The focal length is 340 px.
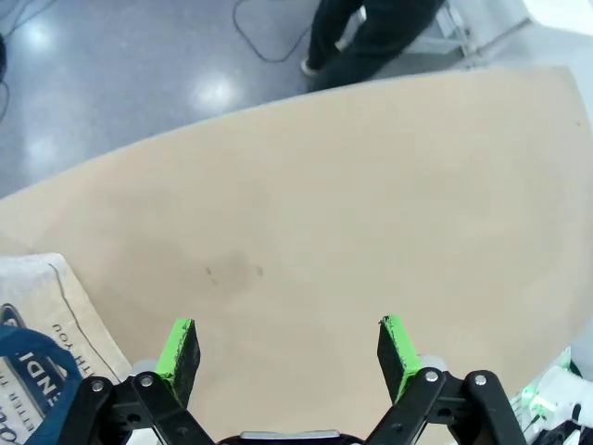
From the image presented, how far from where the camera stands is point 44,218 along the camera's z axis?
333 millimetres

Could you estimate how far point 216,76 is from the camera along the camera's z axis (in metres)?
1.258

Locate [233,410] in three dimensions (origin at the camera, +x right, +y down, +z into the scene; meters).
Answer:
(-0.078, 0.231, 0.376)

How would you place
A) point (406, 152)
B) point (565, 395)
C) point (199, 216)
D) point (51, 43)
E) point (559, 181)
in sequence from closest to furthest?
1. point (199, 216)
2. point (406, 152)
3. point (559, 181)
4. point (565, 395)
5. point (51, 43)

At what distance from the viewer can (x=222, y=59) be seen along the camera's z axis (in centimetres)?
126.4

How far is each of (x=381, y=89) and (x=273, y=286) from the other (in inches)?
11.69

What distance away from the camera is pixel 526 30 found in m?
1.117

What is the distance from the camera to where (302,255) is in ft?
1.311

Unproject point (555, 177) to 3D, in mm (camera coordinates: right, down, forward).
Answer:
(490, -93, 498)

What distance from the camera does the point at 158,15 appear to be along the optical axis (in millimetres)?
1211

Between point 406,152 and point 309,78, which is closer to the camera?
point 406,152

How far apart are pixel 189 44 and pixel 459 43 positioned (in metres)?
1.327

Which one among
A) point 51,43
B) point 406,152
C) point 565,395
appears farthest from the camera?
point 51,43

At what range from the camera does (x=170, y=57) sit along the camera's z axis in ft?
4.006

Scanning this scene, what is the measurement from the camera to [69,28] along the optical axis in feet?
3.694

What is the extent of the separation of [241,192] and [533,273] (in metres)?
0.498

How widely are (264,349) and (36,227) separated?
324 millimetres

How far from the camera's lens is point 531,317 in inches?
18.90

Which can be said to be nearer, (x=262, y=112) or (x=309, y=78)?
(x=262, y=112)

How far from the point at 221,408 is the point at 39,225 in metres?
0.323

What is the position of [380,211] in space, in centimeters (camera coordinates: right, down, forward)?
(10.8, -1.9, 42.1)

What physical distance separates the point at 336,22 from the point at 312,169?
0.855m
